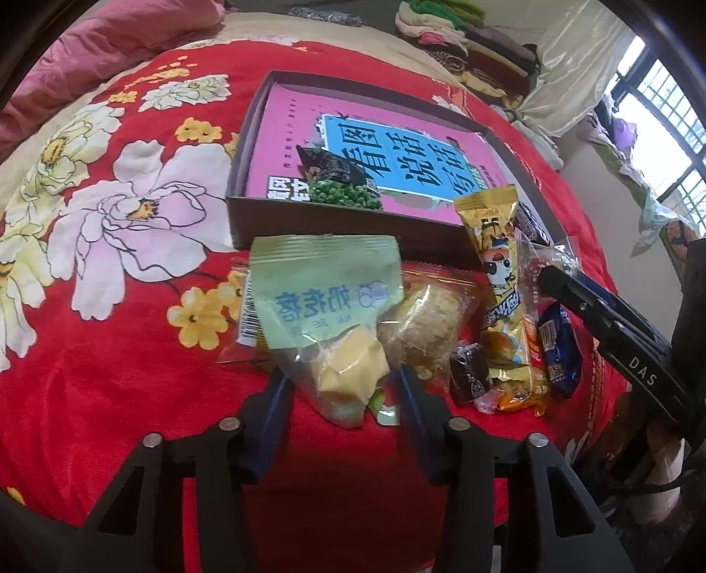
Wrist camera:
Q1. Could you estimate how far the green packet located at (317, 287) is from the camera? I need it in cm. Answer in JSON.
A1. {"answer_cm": 10.7}

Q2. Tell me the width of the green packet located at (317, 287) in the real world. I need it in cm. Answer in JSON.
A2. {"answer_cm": 4.2}

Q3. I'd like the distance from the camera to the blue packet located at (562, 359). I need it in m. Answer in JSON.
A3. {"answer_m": 0.137}

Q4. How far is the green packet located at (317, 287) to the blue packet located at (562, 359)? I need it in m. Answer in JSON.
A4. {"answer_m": 0.164}

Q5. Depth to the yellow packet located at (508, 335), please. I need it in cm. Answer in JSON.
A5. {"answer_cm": 13.7}

